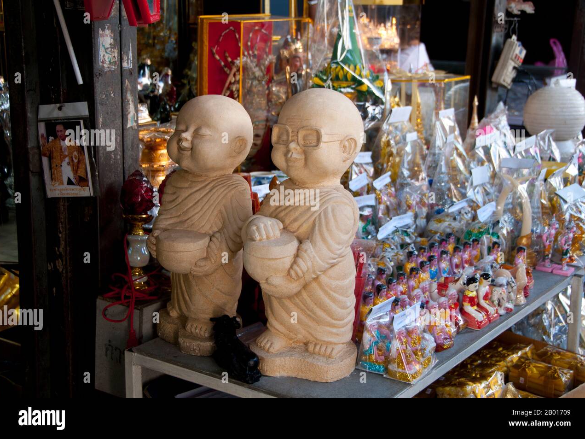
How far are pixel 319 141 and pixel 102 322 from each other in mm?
920

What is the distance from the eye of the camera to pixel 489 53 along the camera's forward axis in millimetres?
4281

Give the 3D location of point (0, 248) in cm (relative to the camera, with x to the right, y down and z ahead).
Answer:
(-107, 11, 243)

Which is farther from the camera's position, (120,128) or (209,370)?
(120,128)

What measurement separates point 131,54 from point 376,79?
49.8 inches

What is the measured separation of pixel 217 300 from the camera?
5.80ft

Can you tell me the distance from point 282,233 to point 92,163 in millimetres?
764

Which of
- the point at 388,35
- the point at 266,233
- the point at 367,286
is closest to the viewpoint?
the point at 266,233

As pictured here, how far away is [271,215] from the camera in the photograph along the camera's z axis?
64.4 inches

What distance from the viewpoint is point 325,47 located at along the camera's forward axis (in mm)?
3294

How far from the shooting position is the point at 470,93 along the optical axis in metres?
4.49

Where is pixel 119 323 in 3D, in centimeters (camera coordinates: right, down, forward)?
(-51, 30, 196)

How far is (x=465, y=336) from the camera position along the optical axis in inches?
74.9

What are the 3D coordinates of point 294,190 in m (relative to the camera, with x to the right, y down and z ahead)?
(0.00, -0.07, 1.62)

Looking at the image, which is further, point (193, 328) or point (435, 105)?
point (435, 105)

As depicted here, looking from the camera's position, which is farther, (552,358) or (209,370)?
(552,358)

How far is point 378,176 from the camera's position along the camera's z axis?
2.91 m

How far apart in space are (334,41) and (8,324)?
1.97 meters

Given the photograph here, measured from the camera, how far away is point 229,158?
1729mm

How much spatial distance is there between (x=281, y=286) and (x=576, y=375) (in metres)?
1.29

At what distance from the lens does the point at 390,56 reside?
513 cm

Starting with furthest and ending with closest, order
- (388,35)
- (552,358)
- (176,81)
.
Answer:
(388,35) > (176,81) > (552,358)

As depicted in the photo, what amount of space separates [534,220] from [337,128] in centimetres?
130
